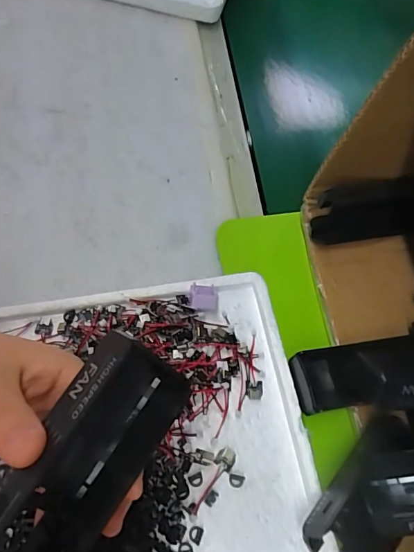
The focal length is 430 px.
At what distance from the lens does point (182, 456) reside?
0.965 feet

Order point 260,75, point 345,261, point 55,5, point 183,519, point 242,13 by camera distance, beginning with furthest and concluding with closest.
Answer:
point 260,75 > point 242,13 > point 55,5 > point 345,261 > point 183,519

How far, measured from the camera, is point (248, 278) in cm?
35.2

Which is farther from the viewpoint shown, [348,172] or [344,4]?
[344,4]

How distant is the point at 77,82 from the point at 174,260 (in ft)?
0.743

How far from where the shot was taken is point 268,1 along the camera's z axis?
4.559 feet

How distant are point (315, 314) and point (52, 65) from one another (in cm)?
37.1

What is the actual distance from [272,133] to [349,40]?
0.512 metres

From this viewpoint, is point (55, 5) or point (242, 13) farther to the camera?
point (242, 13)

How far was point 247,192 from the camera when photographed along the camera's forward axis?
424 millimetres

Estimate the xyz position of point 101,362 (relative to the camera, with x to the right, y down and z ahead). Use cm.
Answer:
(-4.5, 3.7, 17.8)

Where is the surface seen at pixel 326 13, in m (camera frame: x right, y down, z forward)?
(0.349, -0.782, 1.329)

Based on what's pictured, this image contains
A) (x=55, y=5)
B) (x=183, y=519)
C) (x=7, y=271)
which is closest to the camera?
(x=183, y=519)

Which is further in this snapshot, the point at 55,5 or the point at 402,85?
the point at 55,5

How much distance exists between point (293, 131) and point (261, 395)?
162.9cm

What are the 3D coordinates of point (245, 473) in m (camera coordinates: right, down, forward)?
(0.026, 0.138, 0.303)

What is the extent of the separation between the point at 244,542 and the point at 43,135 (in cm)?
38.7

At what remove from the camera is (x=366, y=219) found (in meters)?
0.402

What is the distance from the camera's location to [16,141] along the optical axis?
0.400 meters

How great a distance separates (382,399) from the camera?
0.308m

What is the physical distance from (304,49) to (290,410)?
1.485m

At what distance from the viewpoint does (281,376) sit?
324 mm

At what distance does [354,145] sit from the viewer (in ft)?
1.129
